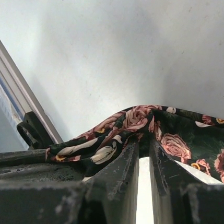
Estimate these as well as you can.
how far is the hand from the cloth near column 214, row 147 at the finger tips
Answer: 1.8 inches
